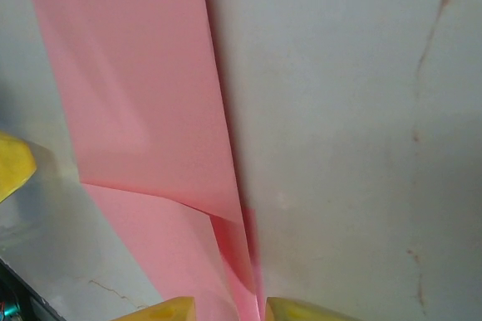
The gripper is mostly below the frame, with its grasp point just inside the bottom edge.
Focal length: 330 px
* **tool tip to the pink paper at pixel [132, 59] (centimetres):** 8.6
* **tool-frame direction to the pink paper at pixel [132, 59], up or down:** up
